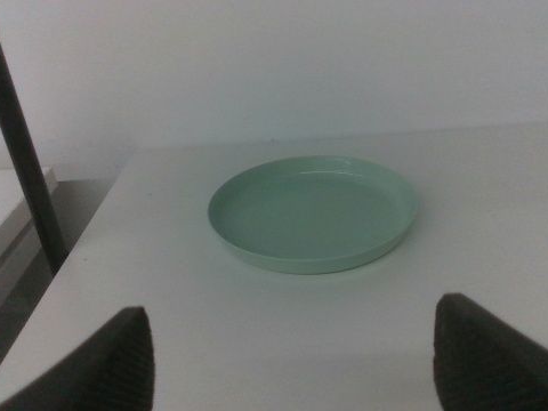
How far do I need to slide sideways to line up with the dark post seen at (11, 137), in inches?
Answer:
Left: 8.2 in
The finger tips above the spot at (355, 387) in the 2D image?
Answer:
Yes
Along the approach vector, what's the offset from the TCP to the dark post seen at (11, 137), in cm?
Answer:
29.2 cm
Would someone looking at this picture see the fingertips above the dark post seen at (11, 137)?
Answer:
No
